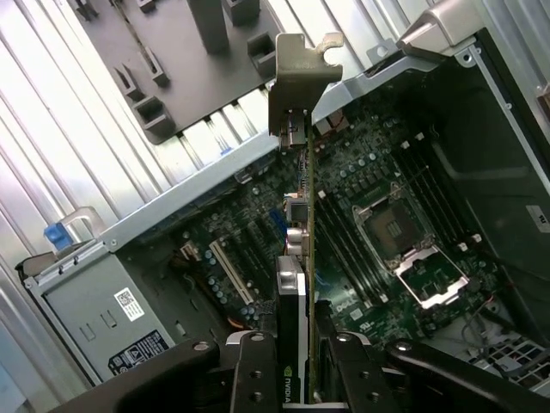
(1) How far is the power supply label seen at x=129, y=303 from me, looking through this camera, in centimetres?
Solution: 27.0 centimetres
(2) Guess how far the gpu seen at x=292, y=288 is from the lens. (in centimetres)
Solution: 13.4 centimetres
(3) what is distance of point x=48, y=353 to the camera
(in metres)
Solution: 0.438 metres
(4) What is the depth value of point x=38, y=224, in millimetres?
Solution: 429 millimetres
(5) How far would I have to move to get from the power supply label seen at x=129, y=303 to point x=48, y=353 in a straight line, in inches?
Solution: 10.7 inches
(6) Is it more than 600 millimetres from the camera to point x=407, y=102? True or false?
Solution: False
